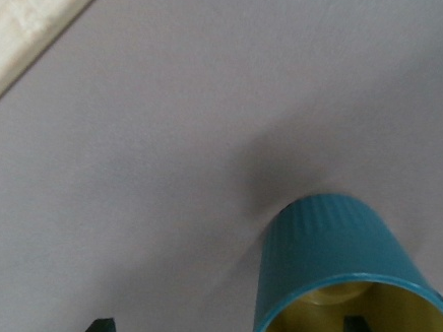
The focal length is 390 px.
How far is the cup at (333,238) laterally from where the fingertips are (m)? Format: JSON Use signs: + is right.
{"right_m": 0.043}
